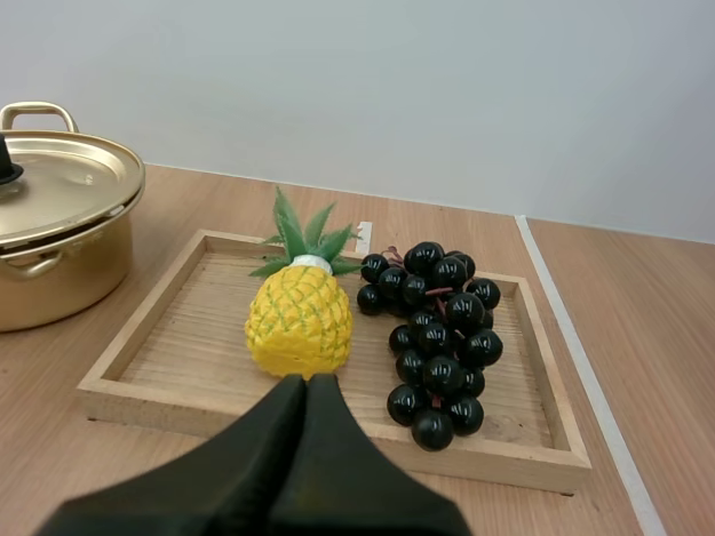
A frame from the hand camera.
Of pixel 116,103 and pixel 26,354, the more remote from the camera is pixel 116,103.
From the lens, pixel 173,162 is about 19 inches away.
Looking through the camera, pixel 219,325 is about 11 inches away.
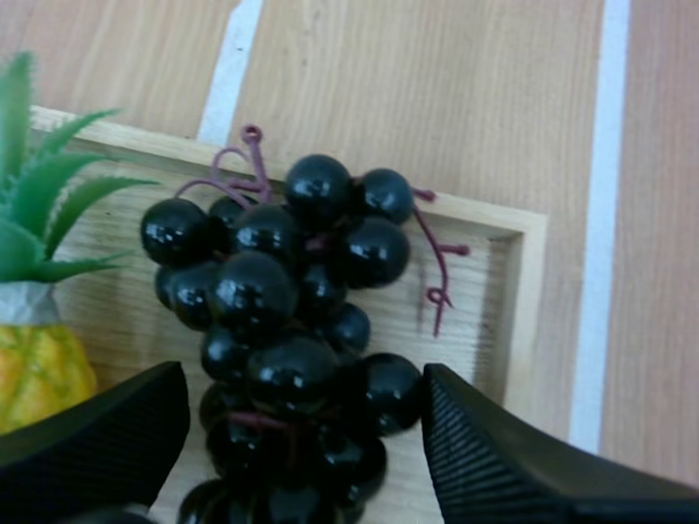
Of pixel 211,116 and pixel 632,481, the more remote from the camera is pixel 211,116.
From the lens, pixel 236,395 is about 4 inches away.
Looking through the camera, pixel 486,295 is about 6 inches away.
